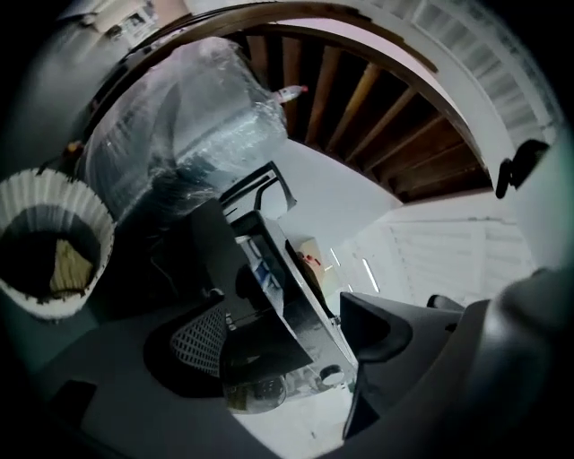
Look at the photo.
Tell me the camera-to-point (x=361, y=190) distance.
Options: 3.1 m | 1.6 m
1.6 m
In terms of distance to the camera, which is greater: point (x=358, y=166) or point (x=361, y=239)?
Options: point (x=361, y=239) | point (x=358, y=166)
point (x=361, y=239)
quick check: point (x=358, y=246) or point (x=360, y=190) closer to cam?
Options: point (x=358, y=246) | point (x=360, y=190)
point (x=360, y=190)
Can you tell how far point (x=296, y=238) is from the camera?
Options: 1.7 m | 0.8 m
1.7 m
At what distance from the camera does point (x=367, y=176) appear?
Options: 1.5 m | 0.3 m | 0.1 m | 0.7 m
1.5 m
